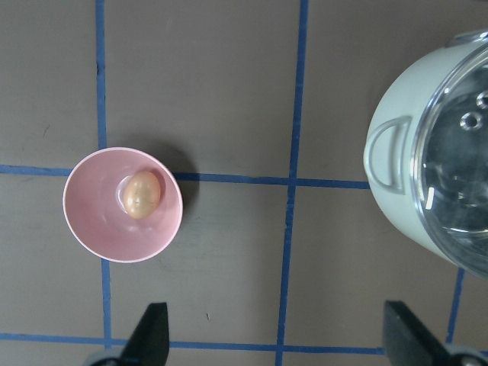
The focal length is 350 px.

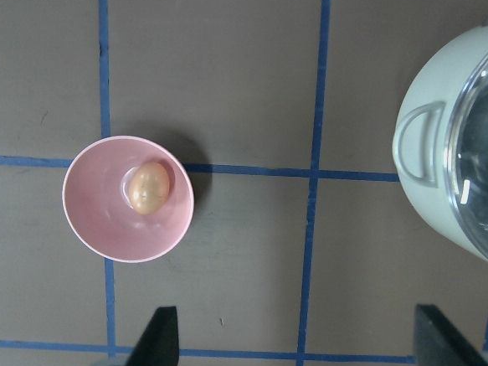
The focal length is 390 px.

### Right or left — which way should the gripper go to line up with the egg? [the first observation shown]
left

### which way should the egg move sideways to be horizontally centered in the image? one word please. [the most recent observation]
right

